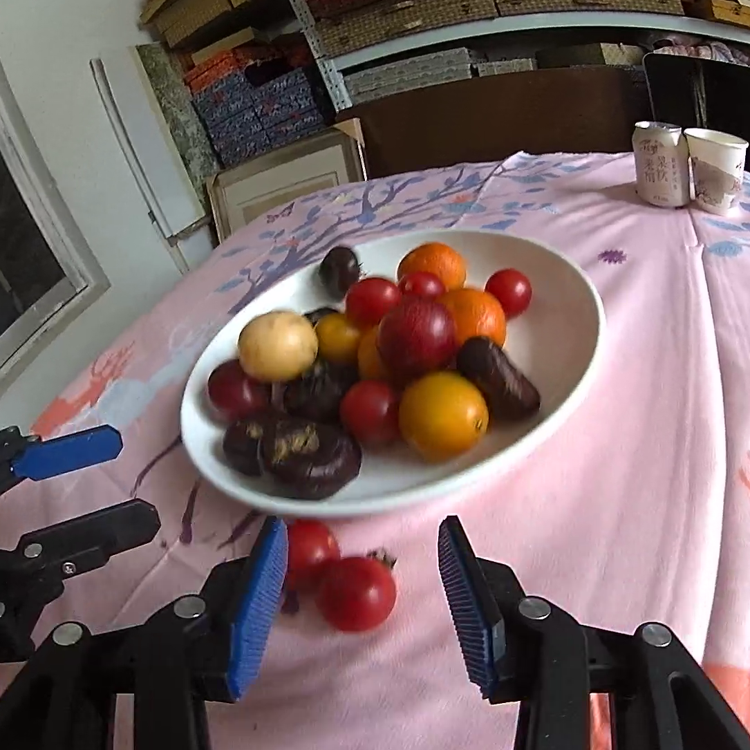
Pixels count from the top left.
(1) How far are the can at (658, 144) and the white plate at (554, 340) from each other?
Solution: 12.1in
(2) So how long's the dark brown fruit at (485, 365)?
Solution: 1.7in
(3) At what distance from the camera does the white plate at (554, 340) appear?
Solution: 8.5in
